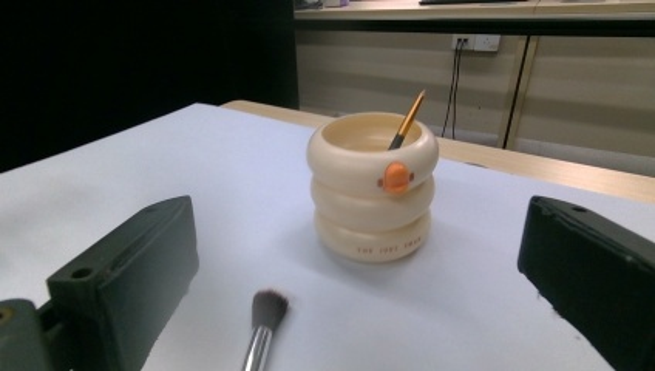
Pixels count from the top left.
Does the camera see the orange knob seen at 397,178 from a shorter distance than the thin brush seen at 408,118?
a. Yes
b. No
a
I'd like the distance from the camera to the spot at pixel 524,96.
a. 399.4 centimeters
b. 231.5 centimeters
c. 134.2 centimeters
c
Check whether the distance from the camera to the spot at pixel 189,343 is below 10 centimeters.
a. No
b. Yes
a
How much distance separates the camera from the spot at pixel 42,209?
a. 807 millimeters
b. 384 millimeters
b
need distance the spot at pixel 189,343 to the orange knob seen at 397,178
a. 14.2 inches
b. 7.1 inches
b
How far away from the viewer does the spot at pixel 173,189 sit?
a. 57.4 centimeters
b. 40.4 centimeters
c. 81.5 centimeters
b
